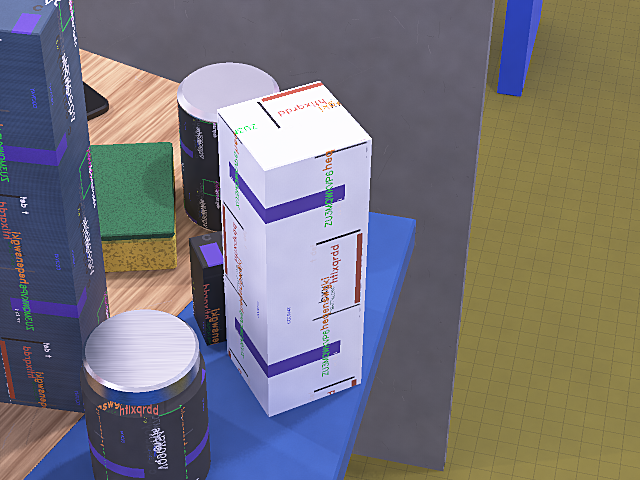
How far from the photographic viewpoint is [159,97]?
1.195 metres

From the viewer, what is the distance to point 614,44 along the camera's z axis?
2486 millimetres

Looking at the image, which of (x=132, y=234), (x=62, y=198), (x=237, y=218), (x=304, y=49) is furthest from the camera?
(x=304, y=49)

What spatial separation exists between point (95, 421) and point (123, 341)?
4.9 centimetres

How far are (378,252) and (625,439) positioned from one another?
85.0 cm

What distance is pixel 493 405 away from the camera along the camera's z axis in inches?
71.98

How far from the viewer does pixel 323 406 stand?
3.051 ft

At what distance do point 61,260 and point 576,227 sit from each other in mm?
1377

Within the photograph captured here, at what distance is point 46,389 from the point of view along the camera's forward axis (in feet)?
2.992

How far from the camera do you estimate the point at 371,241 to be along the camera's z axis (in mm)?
1057

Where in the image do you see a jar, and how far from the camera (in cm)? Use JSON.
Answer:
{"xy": [145, 398], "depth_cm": 79.8}

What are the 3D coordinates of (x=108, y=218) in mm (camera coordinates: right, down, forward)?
(-152, -15, 1016)

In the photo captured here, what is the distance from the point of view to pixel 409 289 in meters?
1.564

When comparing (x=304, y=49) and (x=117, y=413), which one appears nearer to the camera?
(x=117, y=413)

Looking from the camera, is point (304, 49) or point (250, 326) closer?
point (250, 326)

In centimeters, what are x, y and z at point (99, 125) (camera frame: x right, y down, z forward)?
(-18.2, -9.4, 116.4)

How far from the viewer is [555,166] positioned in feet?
7.270

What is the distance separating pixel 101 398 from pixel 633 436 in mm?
1123
